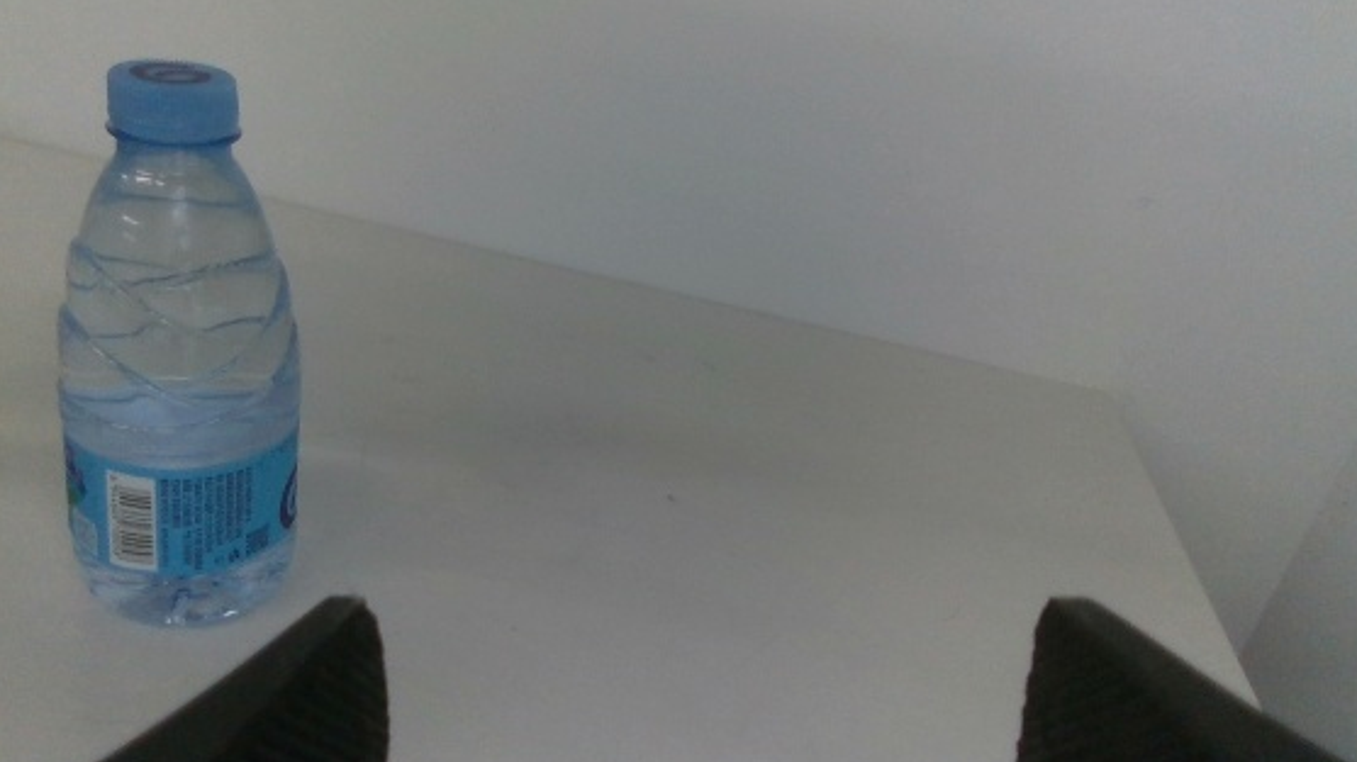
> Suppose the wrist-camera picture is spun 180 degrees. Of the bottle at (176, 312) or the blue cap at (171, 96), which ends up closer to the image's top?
the bottle
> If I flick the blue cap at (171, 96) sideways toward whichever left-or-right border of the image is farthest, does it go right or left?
right
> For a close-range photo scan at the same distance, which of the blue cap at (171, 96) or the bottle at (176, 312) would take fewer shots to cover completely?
the blue cap
